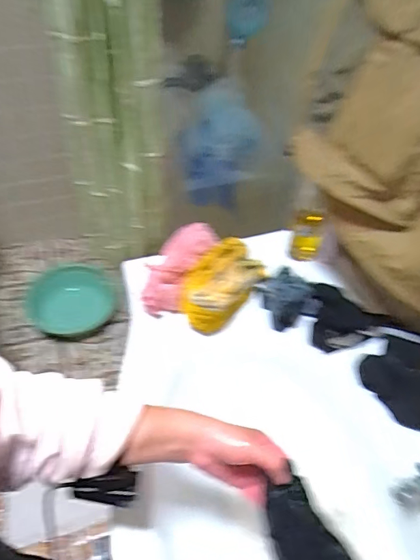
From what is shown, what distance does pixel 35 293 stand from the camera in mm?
1888

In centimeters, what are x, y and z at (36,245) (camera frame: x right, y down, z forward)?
(-90.2, -17.9, 218.6)

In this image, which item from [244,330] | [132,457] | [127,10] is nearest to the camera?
[132,457]

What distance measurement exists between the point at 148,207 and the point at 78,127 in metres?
0.191

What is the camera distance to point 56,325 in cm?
174.0

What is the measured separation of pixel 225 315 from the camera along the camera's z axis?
2.208 feet

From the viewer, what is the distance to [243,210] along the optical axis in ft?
3.181

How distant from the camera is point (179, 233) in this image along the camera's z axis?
78.0 cm

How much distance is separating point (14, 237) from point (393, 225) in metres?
2.053

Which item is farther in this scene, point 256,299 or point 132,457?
point 256,299

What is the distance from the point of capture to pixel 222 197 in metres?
1.046

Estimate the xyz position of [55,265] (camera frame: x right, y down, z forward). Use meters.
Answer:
(-0.735, -0.070, 2.001)

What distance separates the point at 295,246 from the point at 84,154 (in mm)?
429

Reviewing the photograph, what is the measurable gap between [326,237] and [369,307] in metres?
0.154

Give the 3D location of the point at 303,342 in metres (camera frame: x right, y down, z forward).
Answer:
(0.156, 0.105, 0.707)

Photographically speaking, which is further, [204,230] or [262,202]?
[262,202]

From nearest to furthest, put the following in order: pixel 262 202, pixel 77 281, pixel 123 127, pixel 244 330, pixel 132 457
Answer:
pixel 132 457
pixel 123 127
pixel 244 330
pixel 262 202
pixel 77 281

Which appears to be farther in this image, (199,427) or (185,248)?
(185,248)

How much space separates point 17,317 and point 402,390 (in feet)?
5.370

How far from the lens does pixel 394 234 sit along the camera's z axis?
1.867 ft

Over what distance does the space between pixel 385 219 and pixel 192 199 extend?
1.886 ft

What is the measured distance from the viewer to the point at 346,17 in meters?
0.535

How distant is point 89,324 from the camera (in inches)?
66.61
